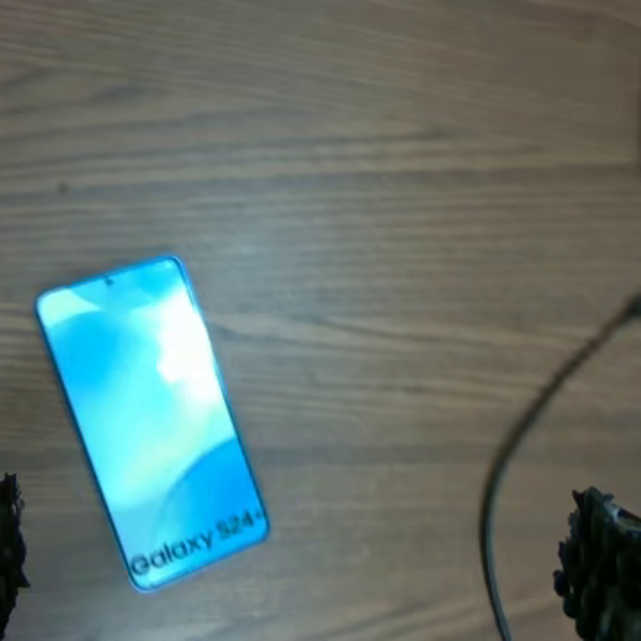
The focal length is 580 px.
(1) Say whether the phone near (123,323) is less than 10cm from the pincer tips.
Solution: No.
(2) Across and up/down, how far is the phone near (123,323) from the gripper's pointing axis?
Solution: 8.8cm left and 5.6cm down.
